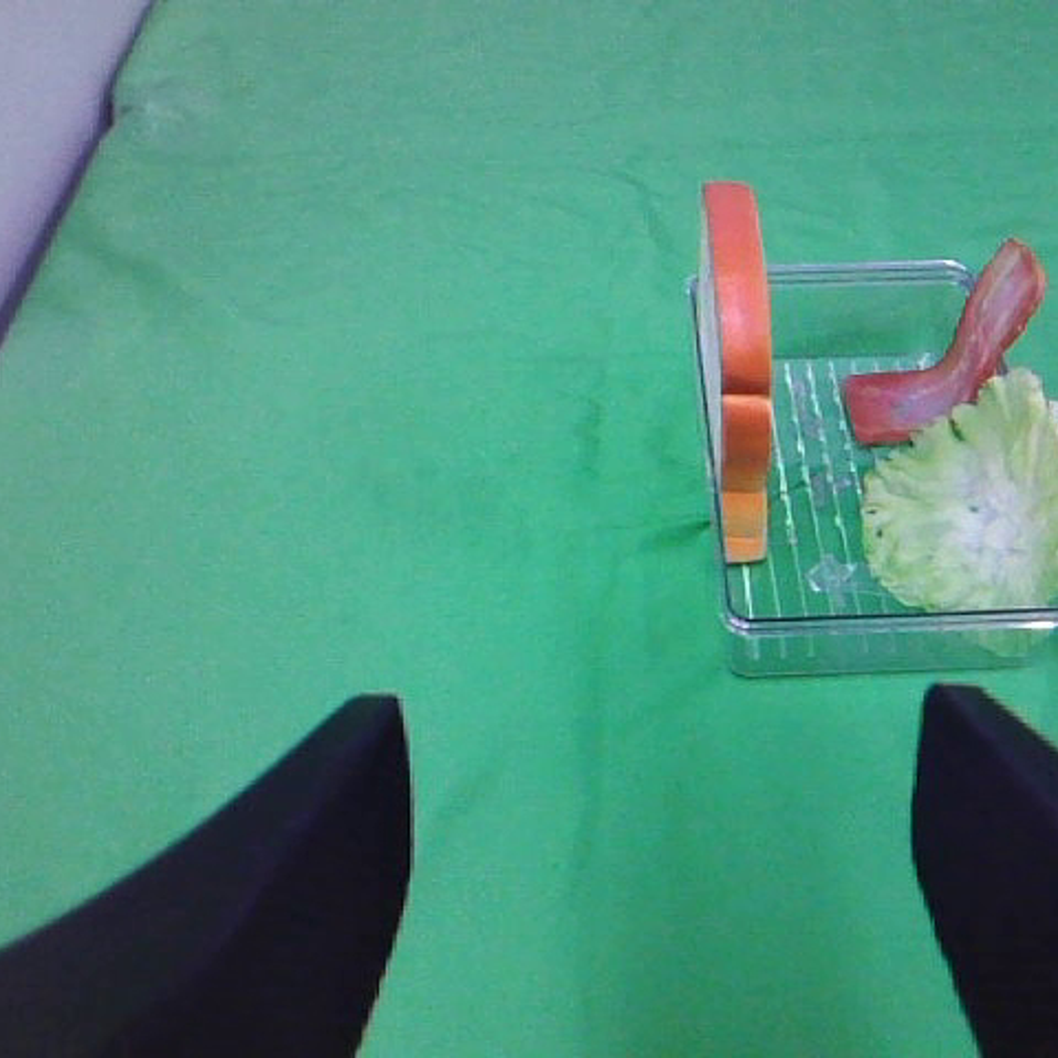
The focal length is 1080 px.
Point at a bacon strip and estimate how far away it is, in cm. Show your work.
Position in the image: (889, 402)
Edges: (856, 435), (1043, 272)
Apparent size = √((1043 − 856)² + (435 − 272)²) = 248 px
Physical size ≈ 10.7 cm
Distance = focal length × physical size / apparent size = 1080 × 10.7 / 248 = 46.6 cm
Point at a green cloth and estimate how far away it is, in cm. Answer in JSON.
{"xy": [336, 424], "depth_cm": 50.3}
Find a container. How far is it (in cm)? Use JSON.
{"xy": [834, 336], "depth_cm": 53.2}
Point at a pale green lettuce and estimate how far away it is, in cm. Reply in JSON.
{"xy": [973, 508], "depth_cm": 46.3}
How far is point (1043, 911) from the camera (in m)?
0.088
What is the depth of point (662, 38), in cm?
71.6
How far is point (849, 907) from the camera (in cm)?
37.7
